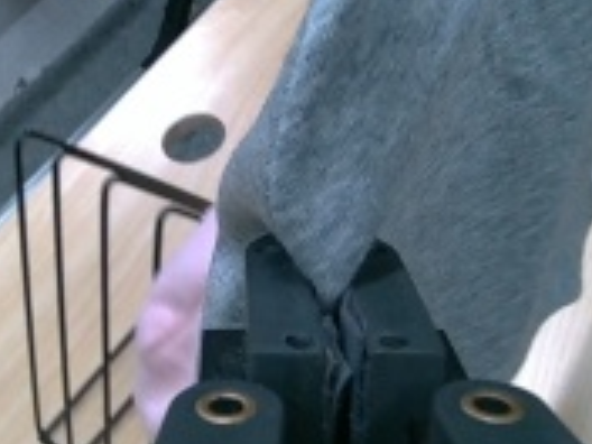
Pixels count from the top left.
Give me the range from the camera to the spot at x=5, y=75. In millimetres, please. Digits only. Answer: 1571
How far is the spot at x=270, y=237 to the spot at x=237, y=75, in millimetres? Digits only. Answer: 482
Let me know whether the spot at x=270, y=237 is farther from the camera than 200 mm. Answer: no
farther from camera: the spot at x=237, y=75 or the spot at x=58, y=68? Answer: spot at x=58, y=68
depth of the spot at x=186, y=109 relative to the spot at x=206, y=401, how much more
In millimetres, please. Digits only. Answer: 497
